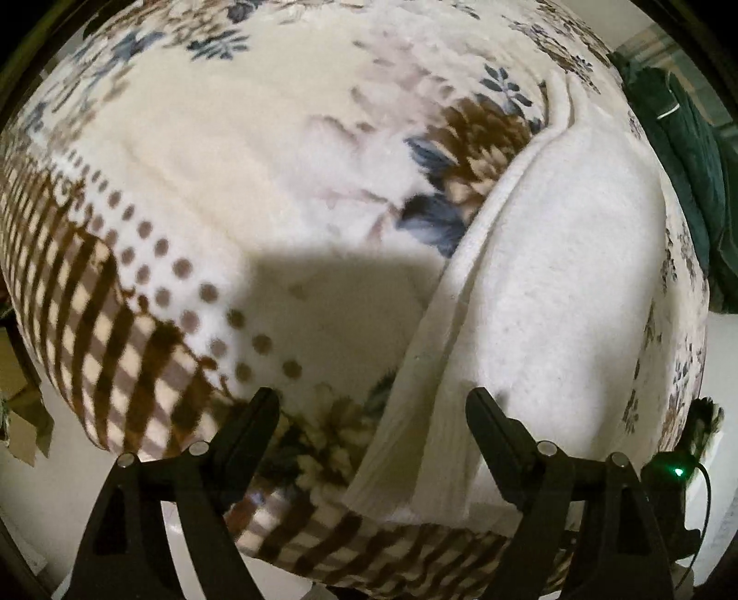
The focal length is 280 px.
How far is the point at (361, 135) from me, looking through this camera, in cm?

16

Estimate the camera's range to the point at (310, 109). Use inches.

6

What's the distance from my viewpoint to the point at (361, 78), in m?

0.16

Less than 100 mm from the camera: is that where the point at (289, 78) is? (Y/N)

N.

